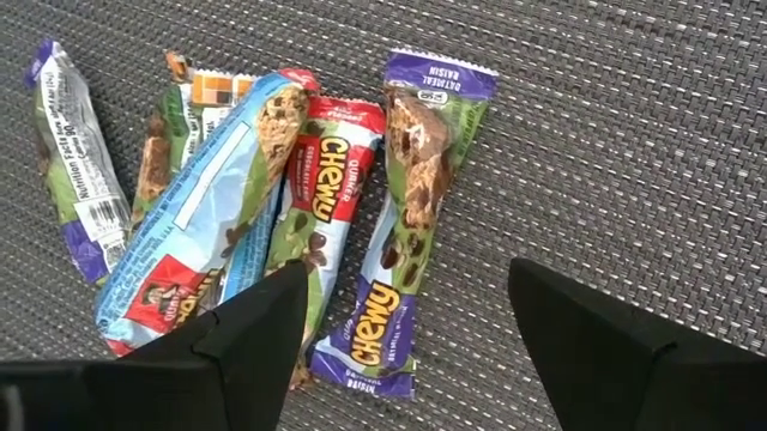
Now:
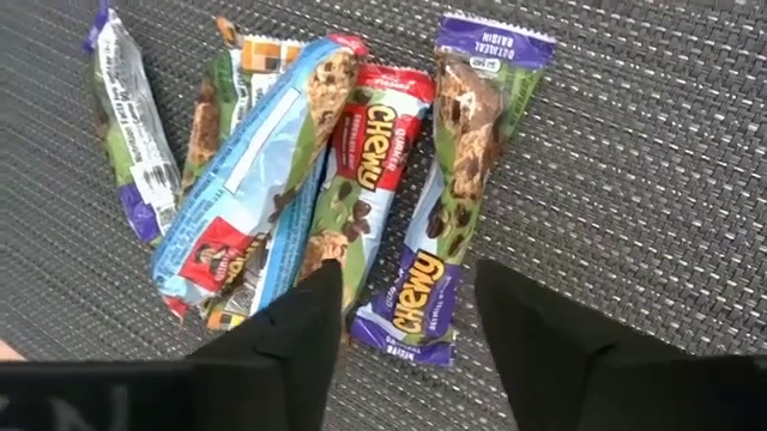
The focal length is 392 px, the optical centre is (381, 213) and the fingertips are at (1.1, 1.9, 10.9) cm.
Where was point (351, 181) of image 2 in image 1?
[306, 212]
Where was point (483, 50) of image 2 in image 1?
[431, 83]
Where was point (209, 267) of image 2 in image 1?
[158, 307]
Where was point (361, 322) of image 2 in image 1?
[320, 356]
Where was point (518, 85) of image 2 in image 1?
[465, 116]
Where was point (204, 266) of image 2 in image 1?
[152, 306]
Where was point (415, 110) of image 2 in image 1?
[367, 141]
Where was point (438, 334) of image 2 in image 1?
[397, 365]
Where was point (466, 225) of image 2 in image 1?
[420, 254]
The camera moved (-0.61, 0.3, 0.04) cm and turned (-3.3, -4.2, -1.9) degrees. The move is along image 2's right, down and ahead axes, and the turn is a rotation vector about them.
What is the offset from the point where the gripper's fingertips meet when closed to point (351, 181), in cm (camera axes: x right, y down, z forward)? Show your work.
In image 1: (306, 212)
Lens distortion: small
Without the rotation = (306, 212) rotated by (3.3, 4.2, 1.9) degrees = (336, 188)
Disparity in x = 336 - 351 = -15 px
Pixels from centre = 336 - 381 = -45 px
Depth = (focal length * move right - pixels from centre * move ahead) / disparity = (392 * (-0.61) - (-45) * 0.04) / (-15) = (-239.12 - (-1.8)) / (-15) = -237.32 / (-15) = 15.8 cm
Right of the camera = (x - centre x) * depth / focal length = (351 - 381) * 15.8 / 392 = -1.2 cm
Down from the camera = (y - centre y) * depth / focal length = (181 - 213) * 15.8 / 392 = -1.3 cm
Offset = (right, down, depth) - fingertips = (-1.2, -1.3, 15.8) - (1.1, 1.9, 10.9) = (-2.3, -3.2, 4.9) cm
Is that point where the fingertips would close? no
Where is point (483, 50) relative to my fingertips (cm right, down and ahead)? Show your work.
In image 1: (431, 83)
Lens distortion: small
Without the rotation = (431, 83) rotated by (3.3, 4.2, 1.9) degrees = (467, 58)
Disparity in x = 467 - 483 = -16 px
Pixels from centre = 467 - 381 = 86 px
Depth = (focal length * move right - pixels from centre * move ahead) / disparity = (392 * (-0.61) - 86 * 0.04) / (-16) = (-239.12 - 3.44) / (-16) = -242.56 / (-16) = 15.2 cm
Right of the camera = (x - centre x) * depth / focal length = (483 - 381) * 15.2 / 392 = 4.0 cm
Down from the camera = (y - centre y) * depth / focal length = (50 - 213) * 15.2 / 392 = -6.3 cm
Offset = (right, down, depth) - fingertips = (4.0, -6.3, 15.2) - (1.1, 1.9, 10.9) = (2.9, -8.2, 4.3) cm
Is that point where the fingertips would close? no
